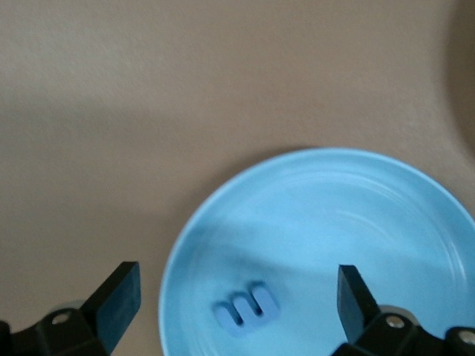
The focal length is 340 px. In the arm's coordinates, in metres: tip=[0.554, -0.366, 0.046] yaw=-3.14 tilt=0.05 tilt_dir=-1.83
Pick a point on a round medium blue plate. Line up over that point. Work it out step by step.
Round medium blue plate: at (306, 212)
Spot straight below the gripper: (243, 250)
Offset right in the image ≈ 0.040 m
Offset up in the image ≈ 0.023 m
Image right, in the arm's axes = (cos(yaw), sin(yaw)) = (cos(-3.14), sin(-3.14)) = (-1.000, -0.002)
Image up, in the arm's axes = (-sin(yaw), cos(yaw)) = (0.002, -1.000)
Move = offset right * image right + offset up * image up = 0.040 * (-1.000, -0.002) + 0.023 * (0.002, -1.000) = (-0.040, -0.023) m
Target = tip + move = (0.554, -0.366) + (-0.040, -0.023) = (0.514, -0.389) m
Distance to move = sqrt((-0.040)^2 + (-0.023)^2) = 0.046 m
Lined up already (within 0.02 m)? 0.046 >= 0.02, so no
